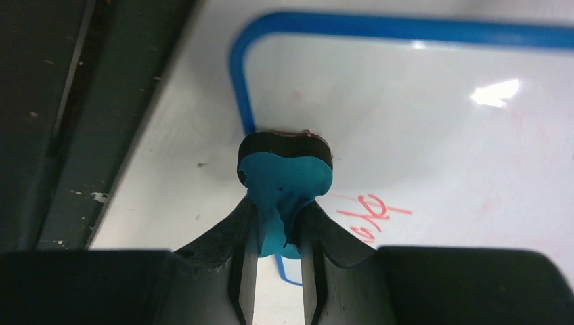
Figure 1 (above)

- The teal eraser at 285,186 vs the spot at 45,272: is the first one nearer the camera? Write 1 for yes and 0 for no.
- 0
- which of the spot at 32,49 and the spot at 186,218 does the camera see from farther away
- The spot at 186,218.
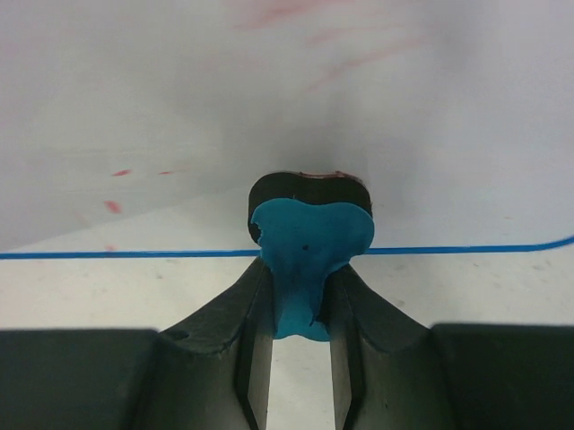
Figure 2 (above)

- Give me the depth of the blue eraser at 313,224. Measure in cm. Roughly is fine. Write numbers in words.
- Eleven centimetres.
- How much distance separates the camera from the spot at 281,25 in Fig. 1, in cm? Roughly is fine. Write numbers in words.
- Fourteen centimetres.
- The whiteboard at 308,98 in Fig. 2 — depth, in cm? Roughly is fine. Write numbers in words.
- Sixteen centimetres.
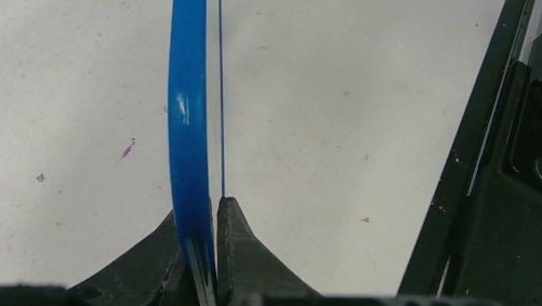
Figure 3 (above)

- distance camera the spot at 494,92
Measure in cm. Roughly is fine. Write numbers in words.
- Forty-four centimetres.
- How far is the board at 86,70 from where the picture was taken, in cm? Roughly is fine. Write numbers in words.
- Thirty-one centimetres.
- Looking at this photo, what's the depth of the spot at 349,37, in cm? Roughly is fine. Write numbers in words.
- Forty-one centimetres.
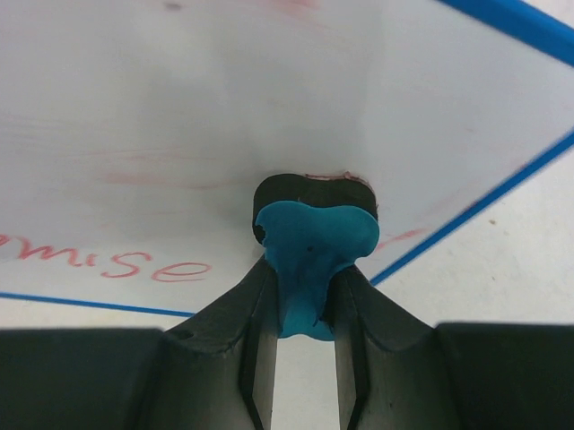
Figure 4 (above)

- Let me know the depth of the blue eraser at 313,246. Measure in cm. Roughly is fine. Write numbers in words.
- Eleven centimetres.
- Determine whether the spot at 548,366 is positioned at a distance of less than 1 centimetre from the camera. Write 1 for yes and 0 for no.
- 0
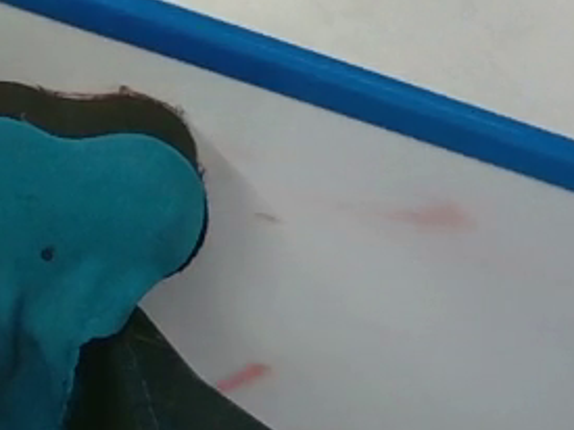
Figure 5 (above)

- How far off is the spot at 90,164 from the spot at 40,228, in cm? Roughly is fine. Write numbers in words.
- One centimetre.
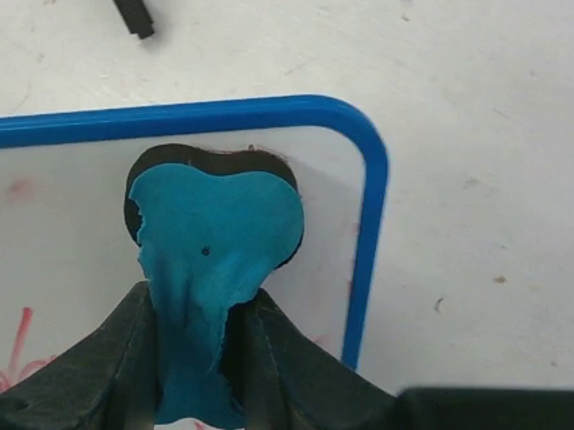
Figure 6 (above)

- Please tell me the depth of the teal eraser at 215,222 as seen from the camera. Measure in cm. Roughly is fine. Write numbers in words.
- Eleven centimetres.
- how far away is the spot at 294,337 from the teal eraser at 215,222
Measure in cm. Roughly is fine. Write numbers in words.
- Three centimetres.
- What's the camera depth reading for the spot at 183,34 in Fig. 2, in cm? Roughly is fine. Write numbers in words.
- Sixteen centimetres.
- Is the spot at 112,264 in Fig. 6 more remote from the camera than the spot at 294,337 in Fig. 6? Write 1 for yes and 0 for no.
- 1
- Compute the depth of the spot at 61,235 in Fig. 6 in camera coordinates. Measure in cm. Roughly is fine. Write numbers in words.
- Fourteen centimetres.
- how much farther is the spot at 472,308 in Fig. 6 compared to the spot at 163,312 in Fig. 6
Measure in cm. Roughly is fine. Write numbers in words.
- Fifteen centimetres.
